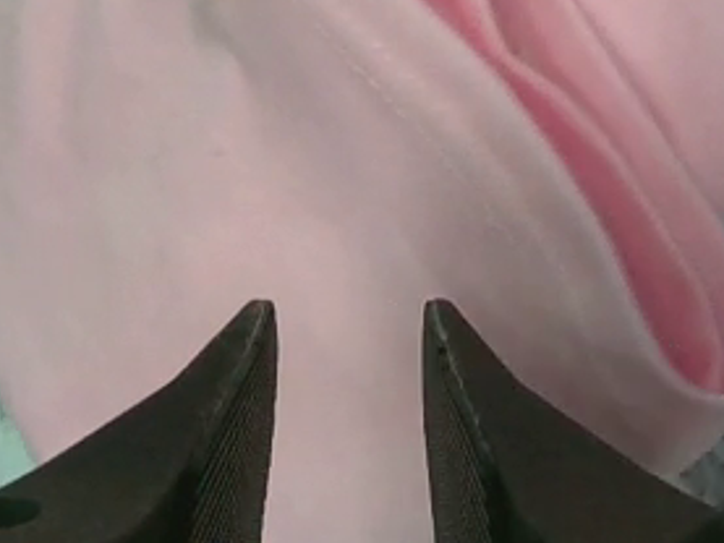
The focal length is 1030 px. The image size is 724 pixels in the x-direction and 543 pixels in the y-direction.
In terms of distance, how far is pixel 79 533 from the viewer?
0.226 ft

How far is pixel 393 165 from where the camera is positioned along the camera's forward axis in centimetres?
17.4

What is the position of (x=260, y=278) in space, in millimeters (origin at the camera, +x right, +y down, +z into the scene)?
(-21, 1, 211)

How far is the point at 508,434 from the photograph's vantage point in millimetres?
95

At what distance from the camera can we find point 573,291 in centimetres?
14.9

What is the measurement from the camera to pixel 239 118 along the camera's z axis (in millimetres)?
206

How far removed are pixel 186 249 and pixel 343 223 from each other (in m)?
0.050

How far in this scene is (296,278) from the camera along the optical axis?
0.667 feet

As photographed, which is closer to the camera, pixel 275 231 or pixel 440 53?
pixel 440 53

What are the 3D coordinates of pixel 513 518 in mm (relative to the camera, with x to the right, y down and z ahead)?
(11, 17, 75)

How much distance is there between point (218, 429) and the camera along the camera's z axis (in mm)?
96

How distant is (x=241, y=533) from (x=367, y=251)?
0.086m

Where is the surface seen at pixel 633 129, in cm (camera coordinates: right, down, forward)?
(4.0, -2.1, 14.9)

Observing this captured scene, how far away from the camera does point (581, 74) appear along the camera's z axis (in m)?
0.154

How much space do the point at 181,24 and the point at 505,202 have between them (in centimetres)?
9.7

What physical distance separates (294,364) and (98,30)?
0.095m

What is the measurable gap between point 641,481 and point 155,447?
0.041m

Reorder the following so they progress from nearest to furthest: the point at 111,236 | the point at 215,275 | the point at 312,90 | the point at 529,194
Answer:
1. the point at 529,194
2. the point at 312,90
3. the point at 215,275
4. the point at 111,236

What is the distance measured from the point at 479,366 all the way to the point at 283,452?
0.341ft

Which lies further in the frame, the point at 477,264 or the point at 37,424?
the point at 37,424

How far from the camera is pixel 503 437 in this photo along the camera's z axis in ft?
0.309

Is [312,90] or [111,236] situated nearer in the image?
[312,90]

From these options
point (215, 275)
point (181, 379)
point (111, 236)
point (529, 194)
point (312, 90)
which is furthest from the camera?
point (111, 236)
